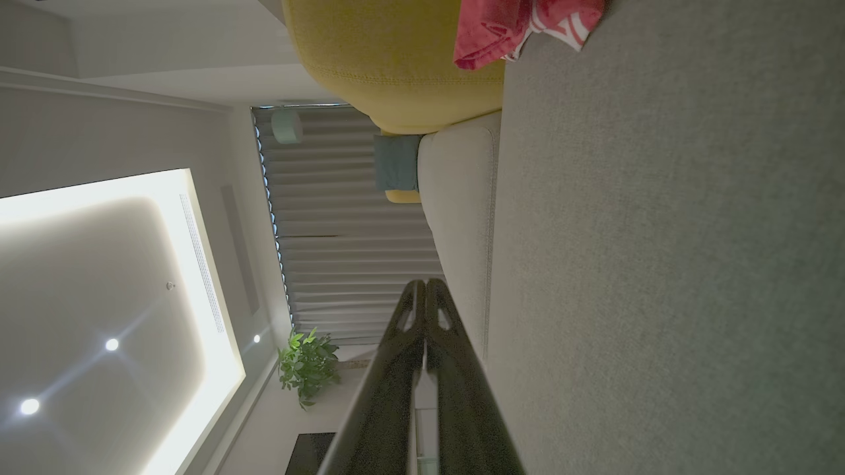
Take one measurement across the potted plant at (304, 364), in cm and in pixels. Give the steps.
True span ≈ 68.0 cm
Opposite edges: (282, 384), (330, 343)
Span in pixels = √((330 − 282)² + (384 − 343)²) = 63 px
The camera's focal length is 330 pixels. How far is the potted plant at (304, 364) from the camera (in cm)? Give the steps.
Distance = focal length × true span ÷ span in pixels = 330 × 68.0 ÷ 63 = 356.2 cm
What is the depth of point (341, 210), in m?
3.86
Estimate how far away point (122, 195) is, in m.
2.24
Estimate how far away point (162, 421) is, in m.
2.59
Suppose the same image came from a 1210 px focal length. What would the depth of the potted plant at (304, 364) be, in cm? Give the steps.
Distance = focal length × true span ÷ span in pixels = 1210 × 68.0 ÷ 63 = 1306.0 cm
